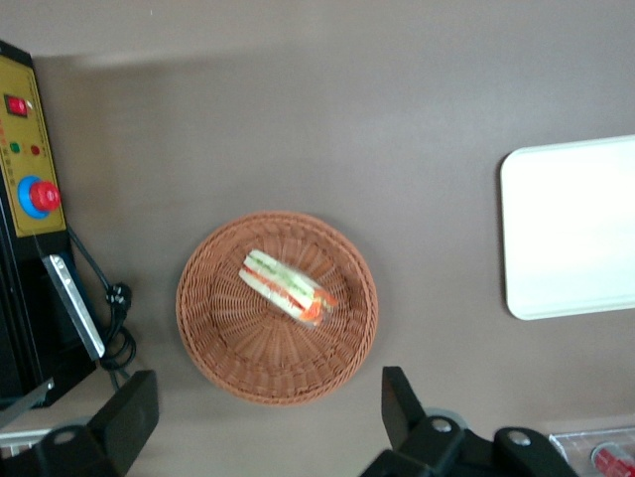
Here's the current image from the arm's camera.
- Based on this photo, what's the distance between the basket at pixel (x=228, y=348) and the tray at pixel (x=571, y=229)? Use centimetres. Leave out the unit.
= 57.0
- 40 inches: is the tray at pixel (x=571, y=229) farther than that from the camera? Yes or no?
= no
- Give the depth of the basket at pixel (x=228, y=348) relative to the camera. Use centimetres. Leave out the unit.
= 60.9
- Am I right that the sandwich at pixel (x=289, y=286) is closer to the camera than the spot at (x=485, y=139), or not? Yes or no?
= yes
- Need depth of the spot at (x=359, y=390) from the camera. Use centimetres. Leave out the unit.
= 63.7
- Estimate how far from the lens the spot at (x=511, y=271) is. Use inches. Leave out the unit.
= 23.9
